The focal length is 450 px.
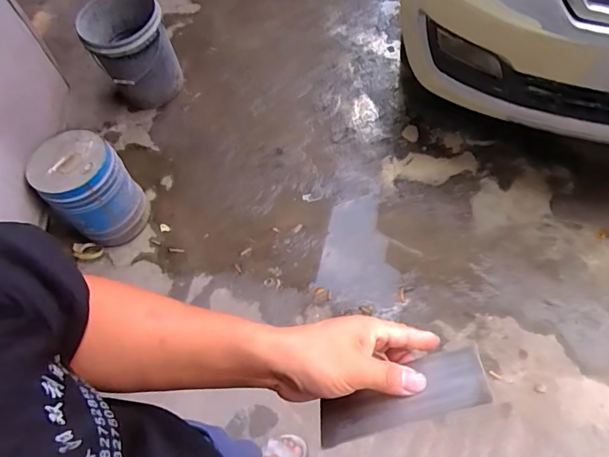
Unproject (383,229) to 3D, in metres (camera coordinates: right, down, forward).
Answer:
(0.304, 0.006, 1.740)

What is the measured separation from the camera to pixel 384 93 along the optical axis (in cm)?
202.4

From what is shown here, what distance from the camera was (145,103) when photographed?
2.069 meters

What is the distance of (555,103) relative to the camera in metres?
1.289

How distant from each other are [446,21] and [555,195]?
86.0 cm

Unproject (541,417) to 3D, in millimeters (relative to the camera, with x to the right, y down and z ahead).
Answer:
(727, 578, 1388)

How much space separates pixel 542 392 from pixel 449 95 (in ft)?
3.347

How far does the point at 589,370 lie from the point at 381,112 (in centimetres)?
124.2

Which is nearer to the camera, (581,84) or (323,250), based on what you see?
(581,84)

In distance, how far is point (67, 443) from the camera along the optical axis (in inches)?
9.58

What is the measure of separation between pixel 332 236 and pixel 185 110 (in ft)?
2.920

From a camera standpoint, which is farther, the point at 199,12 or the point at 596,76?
the point at 199,12

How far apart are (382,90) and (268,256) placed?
93.5 centimetres

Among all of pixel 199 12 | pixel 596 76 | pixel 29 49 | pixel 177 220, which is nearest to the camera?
pixel 596 76

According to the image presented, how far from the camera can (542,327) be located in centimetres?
153.0

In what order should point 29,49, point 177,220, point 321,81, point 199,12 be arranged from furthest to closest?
point 199,12 → point 321,81 → point 177,220 → point 29,49

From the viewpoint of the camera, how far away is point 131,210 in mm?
1676

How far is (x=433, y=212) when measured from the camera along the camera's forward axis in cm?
174.0

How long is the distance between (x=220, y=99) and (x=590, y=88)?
4.746 ft

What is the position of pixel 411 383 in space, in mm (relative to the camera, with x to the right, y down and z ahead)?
(83, 121, 353)

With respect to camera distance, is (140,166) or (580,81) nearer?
(580,81)

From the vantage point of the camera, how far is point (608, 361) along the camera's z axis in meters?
1.486

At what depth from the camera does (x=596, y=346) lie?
4.927 feet
